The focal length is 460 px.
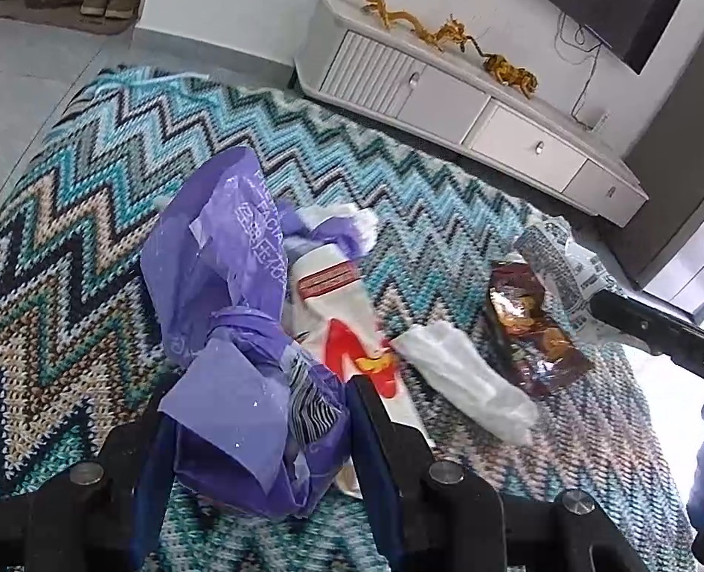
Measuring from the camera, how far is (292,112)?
441 millimetres

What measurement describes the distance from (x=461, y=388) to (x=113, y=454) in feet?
0.79

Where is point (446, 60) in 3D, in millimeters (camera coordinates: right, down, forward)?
(345, -739, 1382)

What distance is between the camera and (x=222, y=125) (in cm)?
37.2

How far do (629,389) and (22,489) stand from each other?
51.7cm

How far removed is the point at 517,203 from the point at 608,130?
1.98 meters

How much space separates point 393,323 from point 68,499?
0.26 meters

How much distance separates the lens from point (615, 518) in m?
0.29

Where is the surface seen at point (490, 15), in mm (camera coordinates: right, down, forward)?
(587, -1022, 1504)

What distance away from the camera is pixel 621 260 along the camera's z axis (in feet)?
7.00

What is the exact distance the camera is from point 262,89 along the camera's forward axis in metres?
0.45

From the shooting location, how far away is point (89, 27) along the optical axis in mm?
1339

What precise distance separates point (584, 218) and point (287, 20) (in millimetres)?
1746

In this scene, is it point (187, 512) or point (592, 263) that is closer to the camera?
point (187, 512)

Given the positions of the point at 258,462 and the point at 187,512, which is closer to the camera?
the point at 258,462

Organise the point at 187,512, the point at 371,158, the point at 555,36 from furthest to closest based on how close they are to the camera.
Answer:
the point at 555,36 > the point at 371,158 > the point at 187,512

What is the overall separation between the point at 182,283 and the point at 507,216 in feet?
1.52

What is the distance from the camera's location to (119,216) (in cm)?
25.3

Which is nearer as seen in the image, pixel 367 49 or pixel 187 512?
pixel 187 512

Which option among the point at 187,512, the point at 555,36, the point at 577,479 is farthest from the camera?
the point at 555,36

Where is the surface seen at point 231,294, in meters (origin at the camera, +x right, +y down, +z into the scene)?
(-0.031, 0.002, 0.118)

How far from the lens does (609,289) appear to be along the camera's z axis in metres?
0.25

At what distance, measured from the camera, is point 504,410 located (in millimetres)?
280
